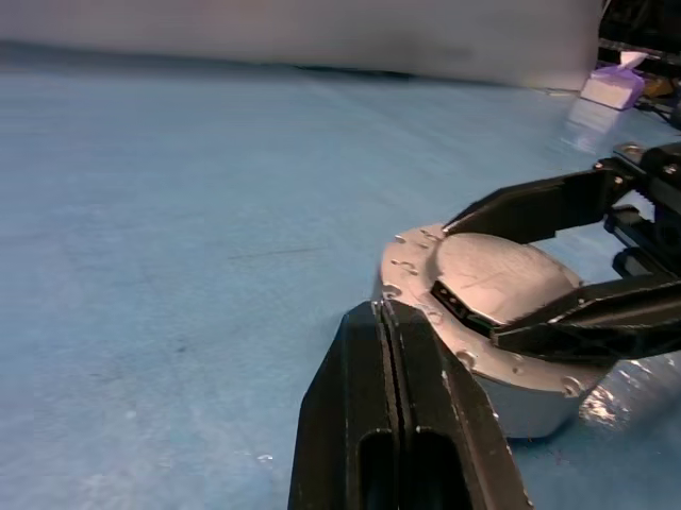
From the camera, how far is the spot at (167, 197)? Roughly 24.2 cm
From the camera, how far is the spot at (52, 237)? Roughly 19.2 cm
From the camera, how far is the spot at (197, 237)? Roughly 21.6 cm
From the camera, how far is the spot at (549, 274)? Roughly 16.3 cm
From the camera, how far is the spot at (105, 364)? Roughly 14.5 cm
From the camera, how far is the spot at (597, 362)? Roughly 13.4 cm
